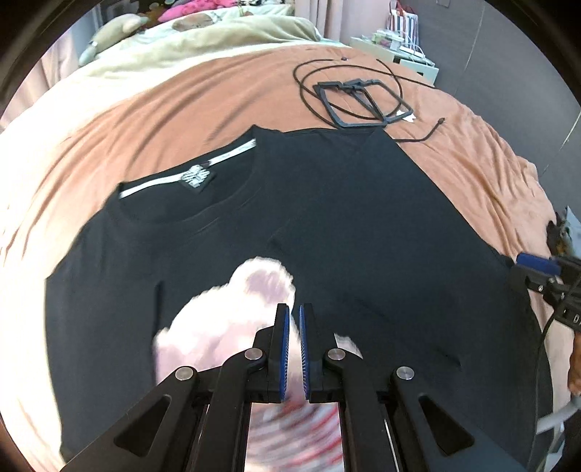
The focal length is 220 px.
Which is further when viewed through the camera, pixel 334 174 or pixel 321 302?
pixel 334 174

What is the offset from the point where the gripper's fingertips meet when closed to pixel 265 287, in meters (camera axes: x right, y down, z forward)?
(-0.019, -0.008, 0.029)

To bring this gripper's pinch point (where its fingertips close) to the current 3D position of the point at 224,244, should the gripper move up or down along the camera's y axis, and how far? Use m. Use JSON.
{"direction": "up", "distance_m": 0.040}

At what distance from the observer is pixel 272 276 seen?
164 mm

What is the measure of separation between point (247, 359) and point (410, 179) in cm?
23.3

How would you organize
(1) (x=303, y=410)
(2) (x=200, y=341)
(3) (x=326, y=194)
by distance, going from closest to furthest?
1. (1) (x=303, y=410)
2. (2) (x=200, y=341)
3. (3) (x=326, y=194)

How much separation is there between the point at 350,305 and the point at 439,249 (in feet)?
0.33

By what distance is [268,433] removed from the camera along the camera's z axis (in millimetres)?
109

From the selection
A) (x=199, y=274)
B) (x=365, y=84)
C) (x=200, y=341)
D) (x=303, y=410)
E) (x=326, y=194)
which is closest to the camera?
(x=303, y=410)

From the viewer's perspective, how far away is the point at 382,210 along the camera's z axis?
0.630 feet

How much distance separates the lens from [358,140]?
24.1 cm

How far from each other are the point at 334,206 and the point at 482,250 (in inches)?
6.65

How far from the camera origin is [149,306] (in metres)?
0.15

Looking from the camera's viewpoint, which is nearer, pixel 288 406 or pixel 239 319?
pixel 288 406

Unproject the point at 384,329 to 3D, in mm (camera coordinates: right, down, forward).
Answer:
(66, 56, 141)

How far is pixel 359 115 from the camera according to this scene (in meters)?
0.28

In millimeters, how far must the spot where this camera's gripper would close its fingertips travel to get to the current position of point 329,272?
49

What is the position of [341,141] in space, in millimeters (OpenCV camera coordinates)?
(59, -130, 238)

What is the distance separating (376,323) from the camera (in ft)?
0.47

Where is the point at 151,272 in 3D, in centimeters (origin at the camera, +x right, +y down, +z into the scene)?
(-11.8, 1.8, 16.1)

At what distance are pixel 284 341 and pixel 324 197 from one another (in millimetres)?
146

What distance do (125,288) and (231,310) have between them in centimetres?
10.3

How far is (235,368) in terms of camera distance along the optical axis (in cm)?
6.9

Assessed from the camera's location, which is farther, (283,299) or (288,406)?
(283,299)

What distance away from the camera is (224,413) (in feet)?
0.16

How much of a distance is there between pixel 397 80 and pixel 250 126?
332 mm

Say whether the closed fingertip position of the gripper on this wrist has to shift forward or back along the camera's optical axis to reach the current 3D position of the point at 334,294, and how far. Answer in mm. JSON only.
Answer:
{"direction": "forward", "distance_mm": 27}
